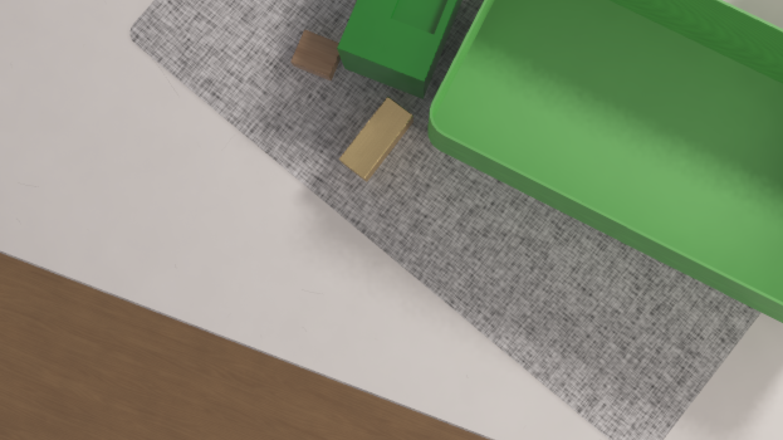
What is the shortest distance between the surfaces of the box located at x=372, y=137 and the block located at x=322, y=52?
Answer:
~5.5 cm
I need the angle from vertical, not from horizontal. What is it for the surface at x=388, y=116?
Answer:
~90°
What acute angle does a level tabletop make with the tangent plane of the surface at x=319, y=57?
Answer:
~0°
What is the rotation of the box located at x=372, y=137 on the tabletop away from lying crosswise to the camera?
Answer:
~53°
